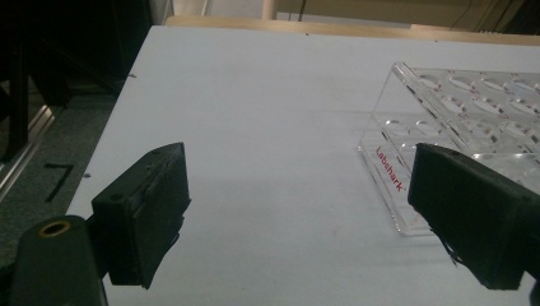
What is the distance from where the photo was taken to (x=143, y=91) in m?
0.25

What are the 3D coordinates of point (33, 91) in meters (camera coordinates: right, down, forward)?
(-1.170, -0.307, 1.360)

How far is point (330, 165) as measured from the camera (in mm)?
206

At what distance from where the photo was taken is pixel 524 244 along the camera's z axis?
0.07m

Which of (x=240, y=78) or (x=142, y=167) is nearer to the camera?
(x=142, y=167)

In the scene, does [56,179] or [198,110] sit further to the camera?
[56,179]

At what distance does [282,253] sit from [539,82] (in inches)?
7.97

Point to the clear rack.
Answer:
[460,121]

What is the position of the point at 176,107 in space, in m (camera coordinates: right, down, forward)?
(-0.080, -0.039, 0.236)

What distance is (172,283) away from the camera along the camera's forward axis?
0.14 meters

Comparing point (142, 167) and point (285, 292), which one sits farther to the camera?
point (285, 292)

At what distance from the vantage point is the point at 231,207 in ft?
0.56

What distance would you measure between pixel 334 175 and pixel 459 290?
9.6cm

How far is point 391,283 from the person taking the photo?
0.15m

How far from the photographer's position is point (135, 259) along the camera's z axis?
2.54 inches

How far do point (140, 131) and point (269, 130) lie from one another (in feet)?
0.33

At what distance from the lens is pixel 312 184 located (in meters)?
0.19

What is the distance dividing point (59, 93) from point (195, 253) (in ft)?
4.95
